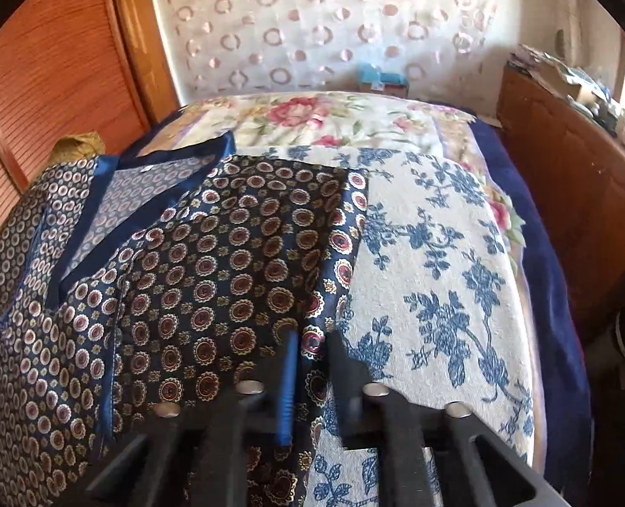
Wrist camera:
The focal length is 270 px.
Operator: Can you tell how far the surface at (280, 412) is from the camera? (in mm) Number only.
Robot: 68
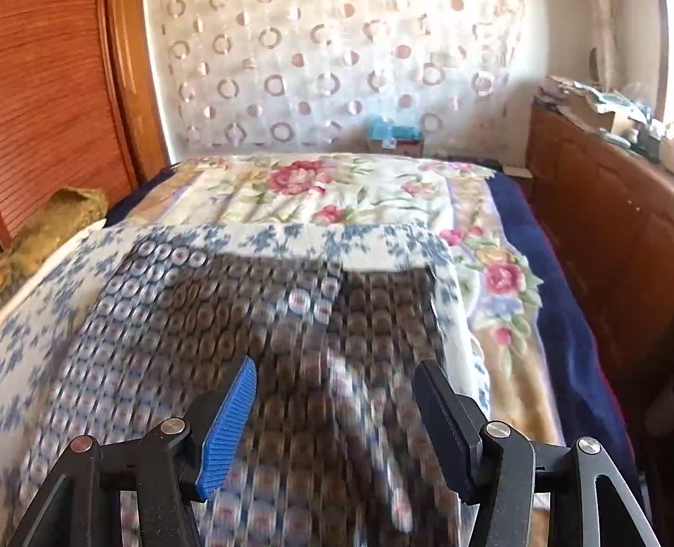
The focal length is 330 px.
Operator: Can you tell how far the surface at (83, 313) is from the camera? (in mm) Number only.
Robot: 290
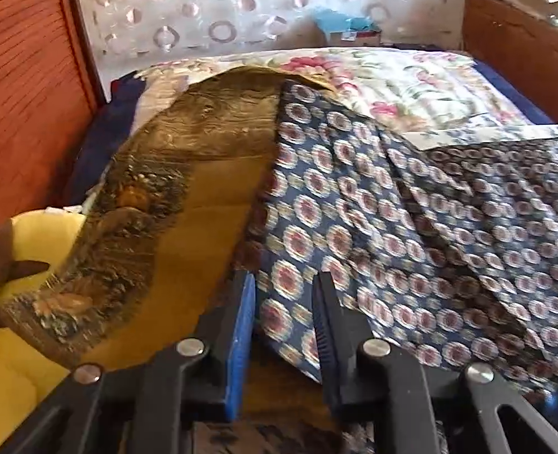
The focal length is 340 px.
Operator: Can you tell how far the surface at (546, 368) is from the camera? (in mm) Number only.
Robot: 158
